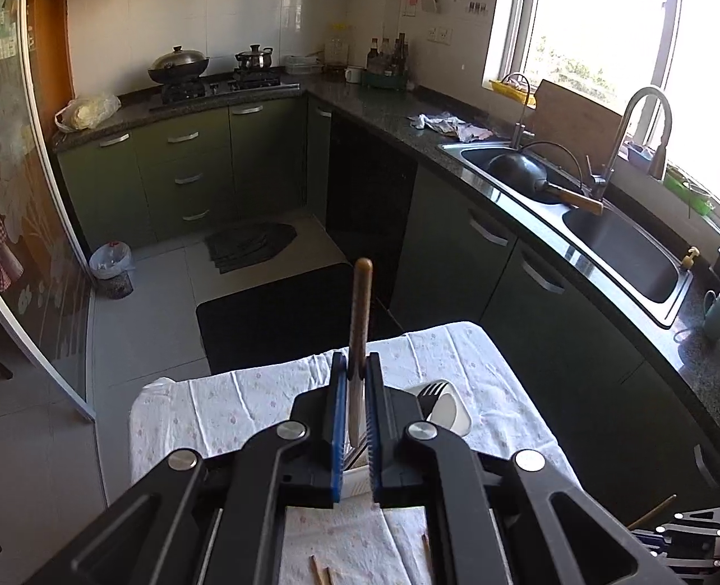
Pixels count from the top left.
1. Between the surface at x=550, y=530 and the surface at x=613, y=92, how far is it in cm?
145.4
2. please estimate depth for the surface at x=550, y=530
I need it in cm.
4.3
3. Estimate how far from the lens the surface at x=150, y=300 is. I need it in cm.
146.6
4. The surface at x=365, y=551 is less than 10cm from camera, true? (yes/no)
No.
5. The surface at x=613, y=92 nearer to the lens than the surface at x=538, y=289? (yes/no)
No.
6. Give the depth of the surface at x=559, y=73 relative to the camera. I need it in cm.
104.0
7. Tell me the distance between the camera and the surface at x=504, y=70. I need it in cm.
121.4
